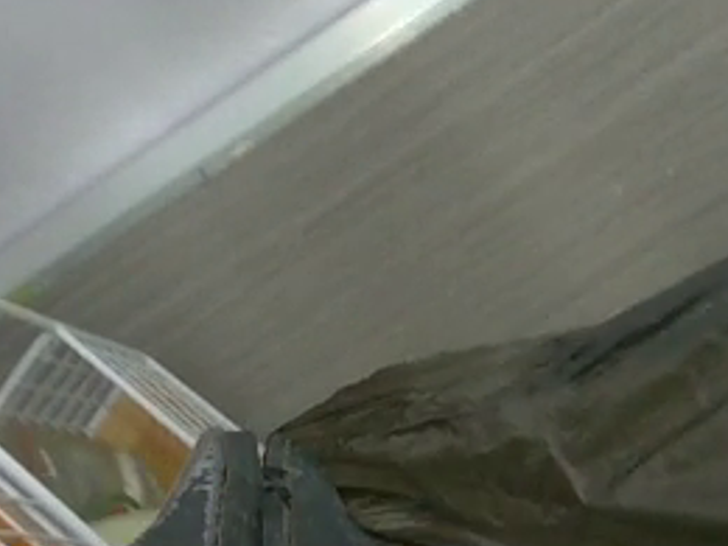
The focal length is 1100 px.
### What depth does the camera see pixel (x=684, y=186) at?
Around 44.3 centimetres

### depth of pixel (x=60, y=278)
Around 50.9 centimetres

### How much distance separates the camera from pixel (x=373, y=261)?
Around 47.0 centimetres

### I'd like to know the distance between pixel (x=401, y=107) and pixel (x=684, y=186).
Around 12.2 centimetres

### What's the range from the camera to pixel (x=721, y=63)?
Around 45.0 centimetres

